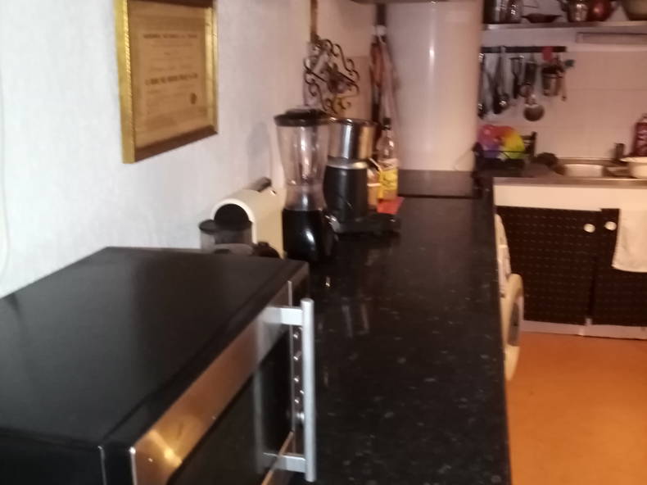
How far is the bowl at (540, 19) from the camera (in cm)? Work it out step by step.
Edge pixels: (523, 17), (559, 17)
Real size ≈ 17.9 cm
Size in pixels = 559 - 523 = 36 px
Focal length ≈ 650 px
Depth = focal length * real size / size in pixels = 650 * 17.9 / 36 = 323.2 cm
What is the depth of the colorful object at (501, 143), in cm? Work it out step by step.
Edge pixels: (476, 142), (525, 142)
Real size ≈ 25.4 cm
Size in pixels = 525 - 476 = 49 px
Depth = focal length * real size / size in pixels = 650 * 25.4 / 49 = 336.9 cm
